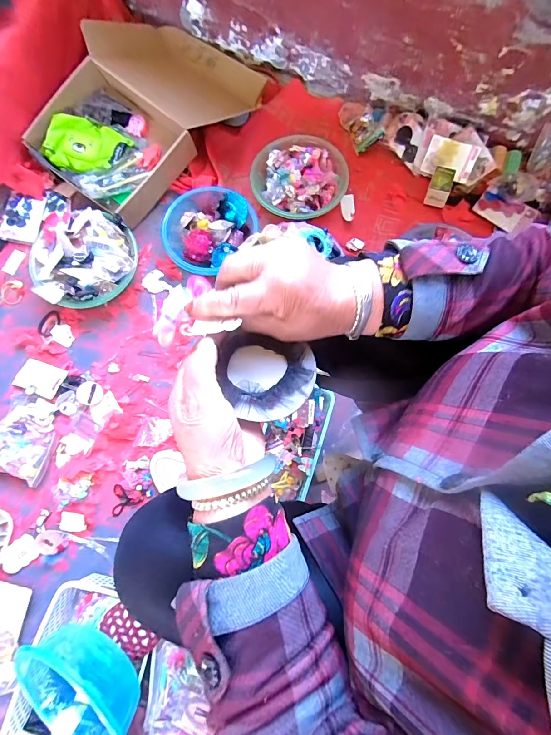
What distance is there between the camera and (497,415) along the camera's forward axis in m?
0.21

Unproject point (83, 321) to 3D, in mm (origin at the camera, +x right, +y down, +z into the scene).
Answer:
(-465, -110, 826)

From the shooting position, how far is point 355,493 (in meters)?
0.35

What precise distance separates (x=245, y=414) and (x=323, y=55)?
42.79 inches

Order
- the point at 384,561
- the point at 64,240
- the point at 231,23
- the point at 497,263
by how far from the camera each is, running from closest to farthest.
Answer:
the point at 384,561
the point at 497,263
the point at 64,240
the point at 231,23

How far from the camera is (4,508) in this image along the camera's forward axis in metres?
0.72

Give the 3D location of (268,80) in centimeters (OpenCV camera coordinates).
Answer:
(-2.2, -83.9, 99.6)

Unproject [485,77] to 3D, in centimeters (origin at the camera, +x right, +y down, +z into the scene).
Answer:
(49.7, -68.7, 80.5)

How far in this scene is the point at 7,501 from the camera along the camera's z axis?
2.393 feet

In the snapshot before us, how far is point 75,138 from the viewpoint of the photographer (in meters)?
0.87

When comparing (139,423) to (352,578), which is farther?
(139,423)

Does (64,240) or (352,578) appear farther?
(64,240)

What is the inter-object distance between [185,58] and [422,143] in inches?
27.96

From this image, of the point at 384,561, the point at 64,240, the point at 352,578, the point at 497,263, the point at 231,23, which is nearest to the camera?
the point at 384,561

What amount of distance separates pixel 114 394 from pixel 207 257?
1.263ft

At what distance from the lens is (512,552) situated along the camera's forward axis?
0.444 feet

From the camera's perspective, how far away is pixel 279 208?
0.84 metres

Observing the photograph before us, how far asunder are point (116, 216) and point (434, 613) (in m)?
0.89

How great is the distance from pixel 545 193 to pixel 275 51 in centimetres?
82.6

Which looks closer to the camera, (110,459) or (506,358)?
(506,358)

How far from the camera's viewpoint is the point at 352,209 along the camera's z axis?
890mm

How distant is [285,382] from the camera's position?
278 millimetres

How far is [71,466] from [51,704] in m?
0.41
